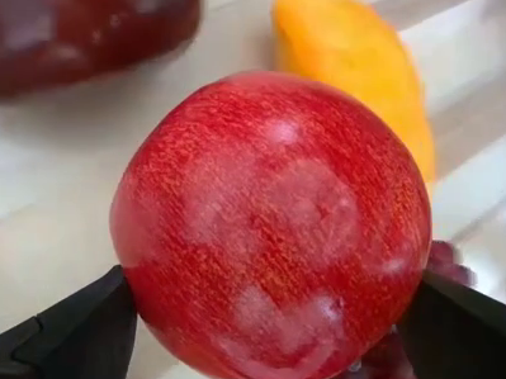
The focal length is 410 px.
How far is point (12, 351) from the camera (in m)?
0.06
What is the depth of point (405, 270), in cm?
8.5
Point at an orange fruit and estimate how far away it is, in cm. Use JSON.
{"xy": [358, 57], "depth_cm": 16.3}
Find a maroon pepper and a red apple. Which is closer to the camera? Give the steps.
Maroon pepper: pixel (48, 27), depth ≈ 10.3 cm
Red apple: pixel (273, 228), depth ≈ 8.1 cm
Compare the depths: 8.1 < 10.3
Closer: red apple
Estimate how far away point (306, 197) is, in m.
0.08
